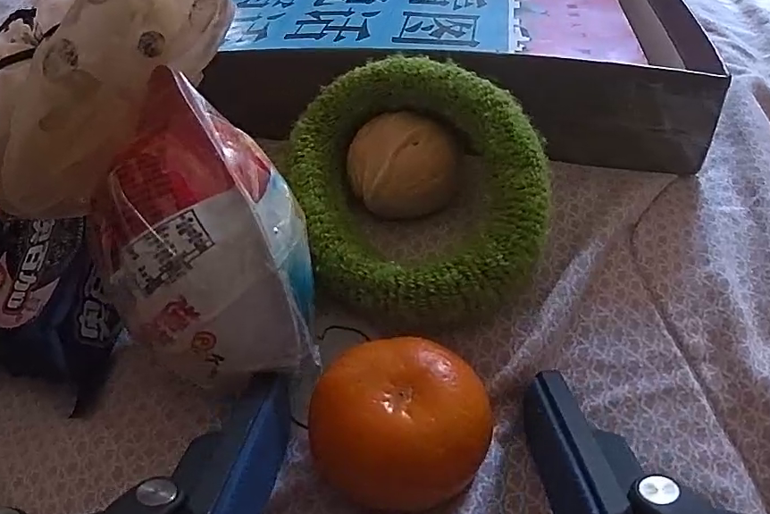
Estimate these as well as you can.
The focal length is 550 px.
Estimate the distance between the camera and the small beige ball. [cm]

about 14.7 cm

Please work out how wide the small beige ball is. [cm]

about 3.1 cm

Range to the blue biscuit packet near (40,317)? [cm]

about 12.1 cm

